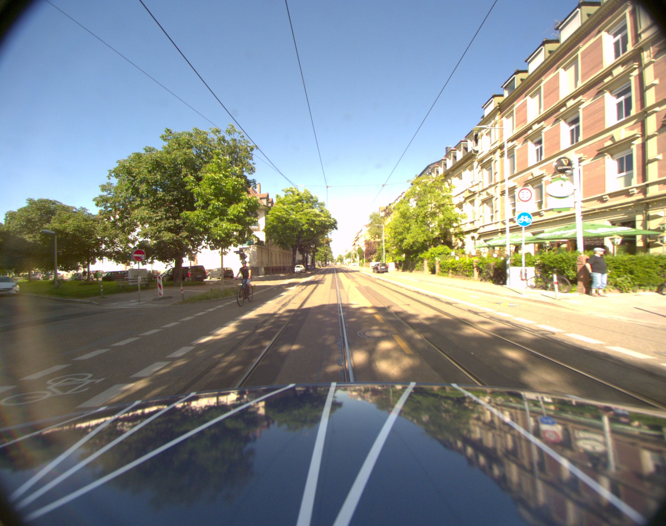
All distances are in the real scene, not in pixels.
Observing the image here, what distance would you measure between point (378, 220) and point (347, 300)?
4541 cm

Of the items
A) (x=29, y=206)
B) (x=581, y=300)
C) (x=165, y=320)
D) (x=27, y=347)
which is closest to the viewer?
(x=27, y=347)

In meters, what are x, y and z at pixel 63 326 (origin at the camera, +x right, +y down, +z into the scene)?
(-8.60, 1.94, 7.43)

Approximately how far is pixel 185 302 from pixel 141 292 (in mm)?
7453

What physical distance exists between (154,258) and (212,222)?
1060 centimetres

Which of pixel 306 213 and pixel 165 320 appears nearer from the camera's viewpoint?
pixel 165 320

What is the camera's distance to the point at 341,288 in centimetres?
1575

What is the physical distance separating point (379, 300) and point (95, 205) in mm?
21790

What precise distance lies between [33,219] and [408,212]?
127 feet

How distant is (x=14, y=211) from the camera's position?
2420cm

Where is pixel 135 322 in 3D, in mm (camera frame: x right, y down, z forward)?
(-6501, 1860, 7644)

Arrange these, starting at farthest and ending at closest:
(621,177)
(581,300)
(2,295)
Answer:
1. (2,295)
2. (621,177)
3. (581,300)

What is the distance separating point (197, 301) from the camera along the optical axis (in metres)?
11.3

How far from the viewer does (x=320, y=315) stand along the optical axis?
25.1 feet

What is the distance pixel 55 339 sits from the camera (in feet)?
19.8

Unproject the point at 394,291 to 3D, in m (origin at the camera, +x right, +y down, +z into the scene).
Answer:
(3.43, 1.49, 13.35)

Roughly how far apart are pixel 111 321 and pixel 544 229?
25548 millimetres

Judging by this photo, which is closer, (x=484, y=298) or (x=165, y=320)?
(x=165, y=320)

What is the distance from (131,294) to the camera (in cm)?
1507

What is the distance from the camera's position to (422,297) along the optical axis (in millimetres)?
10967

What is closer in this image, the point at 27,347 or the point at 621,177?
the point at 27,347

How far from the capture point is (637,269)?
8.79m

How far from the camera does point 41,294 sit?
16.7 m
